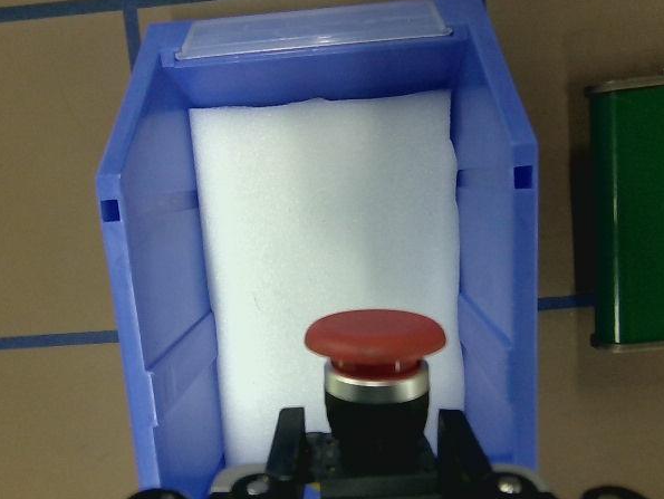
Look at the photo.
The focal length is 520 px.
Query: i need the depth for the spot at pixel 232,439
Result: 14.7 inches
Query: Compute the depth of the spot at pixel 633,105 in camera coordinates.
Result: 11.6 inches
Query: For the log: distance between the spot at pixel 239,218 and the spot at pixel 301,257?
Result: 2.0 inches
